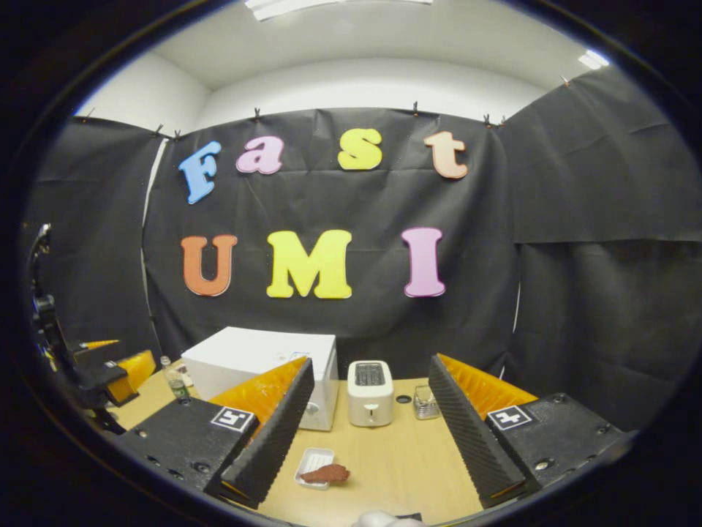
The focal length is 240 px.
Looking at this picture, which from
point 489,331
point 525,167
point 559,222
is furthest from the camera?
point 489,331

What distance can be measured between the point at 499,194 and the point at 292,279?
102.4 centimetres

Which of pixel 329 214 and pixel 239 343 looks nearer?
pixel 239 343

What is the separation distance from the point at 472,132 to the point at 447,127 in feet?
0.449

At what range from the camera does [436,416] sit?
0.541 m

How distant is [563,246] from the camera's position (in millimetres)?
562

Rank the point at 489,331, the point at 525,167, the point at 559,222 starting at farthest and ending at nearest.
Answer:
the point at 489,331, the point at 525,167, the point at 559,222

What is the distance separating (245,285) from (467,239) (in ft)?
3.267

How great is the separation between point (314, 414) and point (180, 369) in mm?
709

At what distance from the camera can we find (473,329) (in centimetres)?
89.7

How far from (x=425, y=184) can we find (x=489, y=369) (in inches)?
40.93

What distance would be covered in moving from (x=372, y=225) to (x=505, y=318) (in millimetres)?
768

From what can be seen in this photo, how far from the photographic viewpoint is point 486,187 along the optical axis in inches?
34.59

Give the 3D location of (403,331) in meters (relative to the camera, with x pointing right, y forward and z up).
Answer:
(0.219, 0.934, -0.324)

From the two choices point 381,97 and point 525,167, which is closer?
point 525,167

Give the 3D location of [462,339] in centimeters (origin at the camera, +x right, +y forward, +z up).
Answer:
(49.2, 90.6, -38.0)

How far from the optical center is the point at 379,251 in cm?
95.7

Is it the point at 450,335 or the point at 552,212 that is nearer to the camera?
the point at 552,212

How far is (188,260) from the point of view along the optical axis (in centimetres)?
95.6

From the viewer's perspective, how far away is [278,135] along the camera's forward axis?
0.963 metres

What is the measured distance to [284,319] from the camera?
0.970 m

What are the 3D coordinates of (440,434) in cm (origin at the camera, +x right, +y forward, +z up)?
(24.7, 45.8, -54.9)

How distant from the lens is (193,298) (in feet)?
3.133
